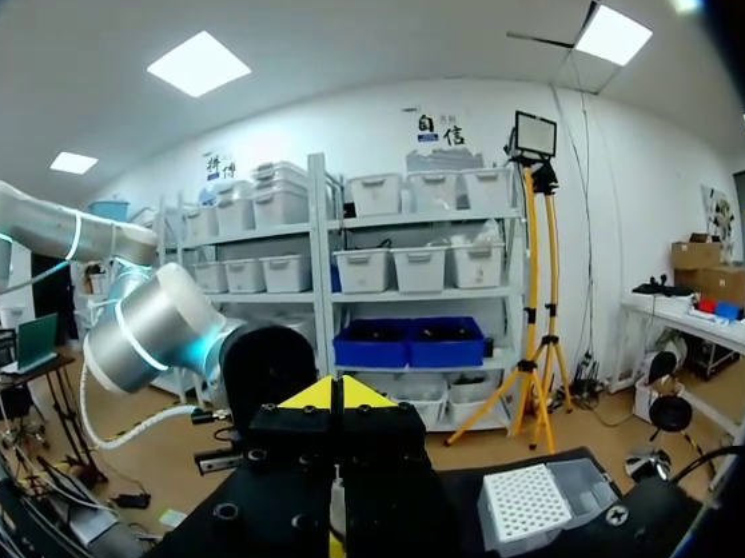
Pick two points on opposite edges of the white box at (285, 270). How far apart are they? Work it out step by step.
Physical size ≈ 22.0 cm
Endpoints: (285, 256), (285, 291)
Size in pixels = 291 - 256 = 35 px
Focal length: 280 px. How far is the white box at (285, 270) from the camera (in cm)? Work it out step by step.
Distance = focal length · physical size / size in pixels = 280 · 22.0 / 35 = 176.0 cm
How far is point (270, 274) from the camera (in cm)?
176.6
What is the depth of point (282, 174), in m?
1.66
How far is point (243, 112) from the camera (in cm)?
226.6
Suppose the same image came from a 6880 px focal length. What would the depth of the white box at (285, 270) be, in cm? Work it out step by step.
Distance = focal length · physical size / size in pixels = 6880 · 22.0 / 35 = 4324.6 cm
